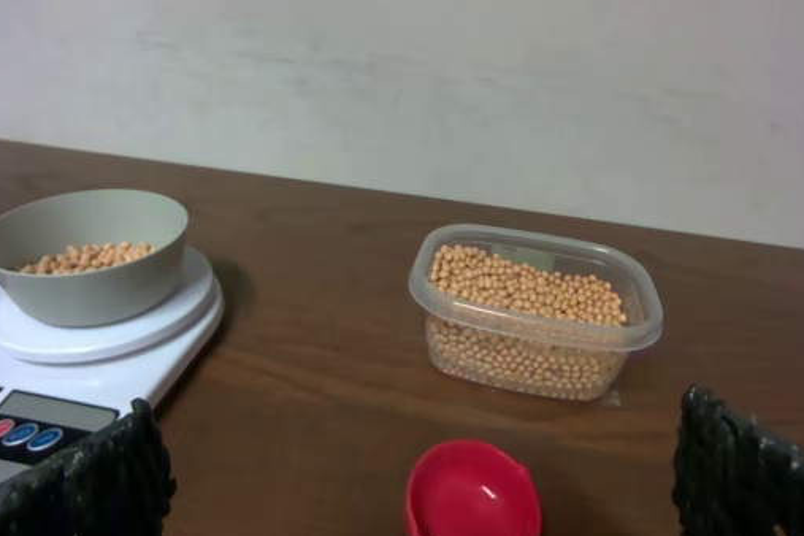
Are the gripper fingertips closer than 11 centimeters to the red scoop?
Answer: no
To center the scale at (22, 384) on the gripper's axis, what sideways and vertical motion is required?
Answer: The gripper should go 22.4 centimeters left and 11.0 centimeters down.
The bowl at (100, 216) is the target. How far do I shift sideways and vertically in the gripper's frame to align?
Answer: To line the gripper up with the bowl at (100, 216) in its own frame, it should move 22.9 centimeters left and 4.8 centimeters down.
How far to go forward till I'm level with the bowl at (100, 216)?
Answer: Around 28.4 centimeters to go.
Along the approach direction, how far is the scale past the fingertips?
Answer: About 16.6 centimeters, forward only.
